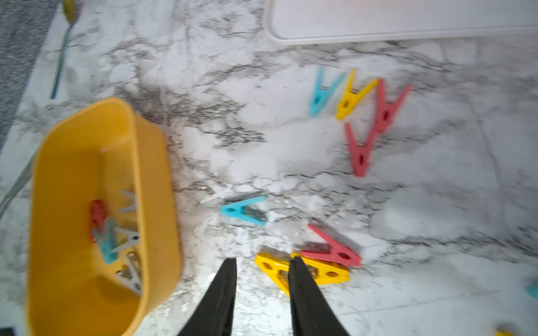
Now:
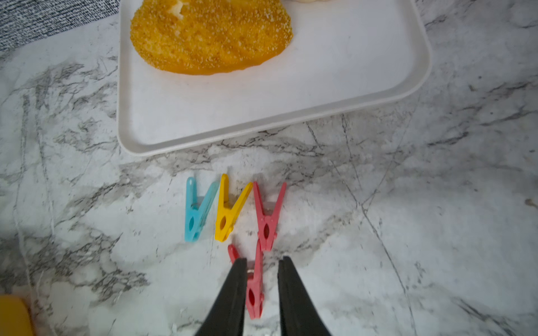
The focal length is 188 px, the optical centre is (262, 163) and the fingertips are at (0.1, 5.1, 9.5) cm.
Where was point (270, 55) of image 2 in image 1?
out of view
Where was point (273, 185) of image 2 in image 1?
[394, 88]
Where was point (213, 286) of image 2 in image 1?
[321, 153]
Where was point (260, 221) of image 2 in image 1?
[380, 109]
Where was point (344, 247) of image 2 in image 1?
[451, 146]
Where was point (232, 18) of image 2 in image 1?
out of view
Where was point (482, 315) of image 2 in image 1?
out of view
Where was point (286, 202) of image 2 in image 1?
[404, 102]
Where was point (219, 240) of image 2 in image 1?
[337, 118]
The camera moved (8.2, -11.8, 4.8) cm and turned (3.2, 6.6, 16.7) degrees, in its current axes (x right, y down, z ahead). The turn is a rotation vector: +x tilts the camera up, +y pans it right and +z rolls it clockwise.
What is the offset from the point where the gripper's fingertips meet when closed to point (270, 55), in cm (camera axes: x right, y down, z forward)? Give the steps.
Match in image 1: out of view, so can't triangulate
Estimated depth ≈ 18.3 cm
Right of the camera ≈ 0.9 cm
Down from the camera ≈ -9.8 cm
Offset = (right, down, depth) − fingertips = (0.9, -9.8, 18.3) − (0.1, 5.1, 9.5) = (0.8, -14.9, 8.8) cm
Between the fingers? no
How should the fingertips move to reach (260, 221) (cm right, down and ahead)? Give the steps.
Match in image 1: (380, 109)
Lens distortion: small
With the camera's turn undone = (380, 109) rotated by (-3.2, -6.6, -16.7) degrees = (333, 97)
Parallax in y = 97 − 221 = -124 px
Pixels from centre = 97 − 163 = -66 px
Depth = (focal length × move down − pixels from centre × move ahead) ÷ parallax = (188 × (-11.8) − (-66) × 4.8) ÷ (-124) = (-2218.4 − (-316.8)) ÷ (-124) = -1901.6 ÷ (-124) = 15.3 cm
Right of the camera ≈ -0.1 cm
Down from the camera ≈ 4.4 cm
Offset = (right, down, depth) − fingertips = (-0.1, 4.4, 15.3) − (0.1, 5.1, 9.5) = (-0.2, -0.7, 5.8) cm
Between the fingers? no
